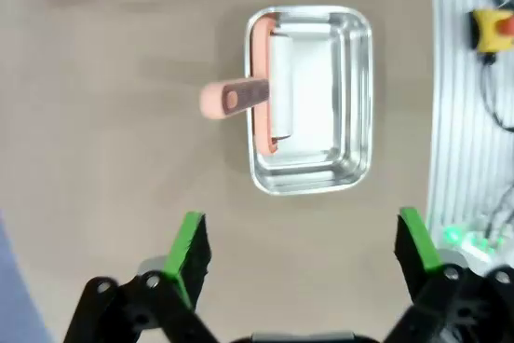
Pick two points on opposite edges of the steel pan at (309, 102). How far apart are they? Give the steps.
Real size ≈ 18.6 cm
Edge pixels: (307, 5), (311, 193)
Apparent size = √((311 − 307)² + (193 − 5)²) = 188 px
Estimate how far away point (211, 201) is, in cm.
37.8
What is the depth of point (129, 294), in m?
0.09
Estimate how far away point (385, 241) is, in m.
0.44
